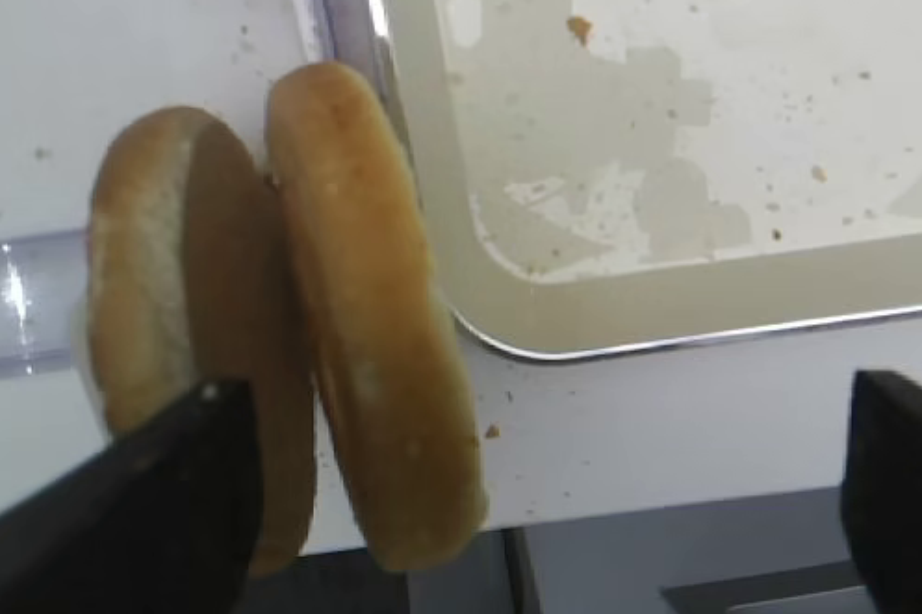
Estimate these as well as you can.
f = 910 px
[request] how much further forward from fingertips to the tray near (731, 292)
Use a full sentence.
[reply] Looking down the gripper's axis, the fingertips are behind the tray near (731, 292) by 92 mm.
[request] Sideways adjustment for the tray near (731, 292)? Use a full sentence.
[reply] The lateral move that lines the hand up with the tray near (731, 292) is 44 mm right.
